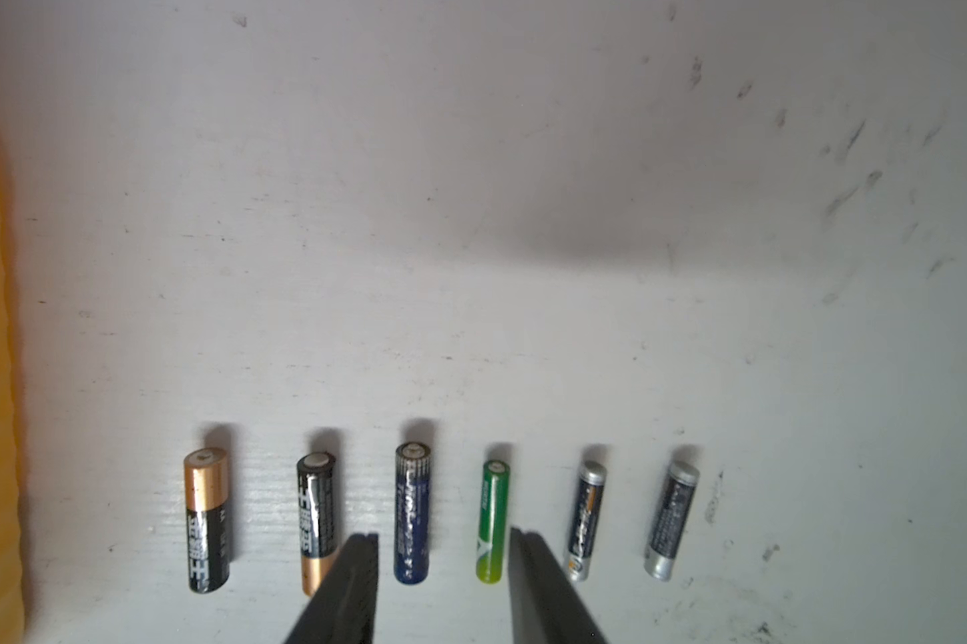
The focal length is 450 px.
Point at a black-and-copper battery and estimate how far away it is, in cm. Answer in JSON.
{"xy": [209, 461], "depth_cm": 15.9}
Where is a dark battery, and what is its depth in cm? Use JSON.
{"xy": [414, 452], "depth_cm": 16.2}
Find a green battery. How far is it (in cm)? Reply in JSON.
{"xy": [494, 513], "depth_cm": 16.6}
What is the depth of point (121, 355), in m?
0.16
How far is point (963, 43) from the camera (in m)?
0.15
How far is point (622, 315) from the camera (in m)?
0.16
